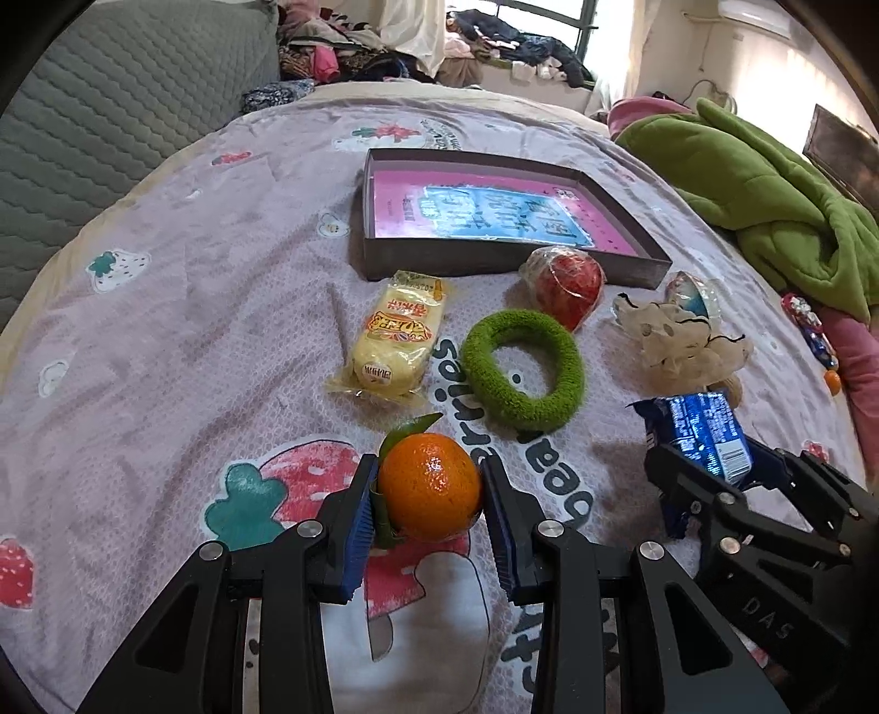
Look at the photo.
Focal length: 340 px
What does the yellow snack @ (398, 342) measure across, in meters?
about 0.039 m

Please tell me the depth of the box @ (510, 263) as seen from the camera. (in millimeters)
about 253 mm

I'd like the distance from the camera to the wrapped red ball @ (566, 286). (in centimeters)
about 19.6 cm

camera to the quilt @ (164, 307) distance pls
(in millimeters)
about 196 mm

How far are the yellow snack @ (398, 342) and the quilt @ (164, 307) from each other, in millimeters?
about 193 mm

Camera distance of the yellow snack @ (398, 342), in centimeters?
about 17.4 cm

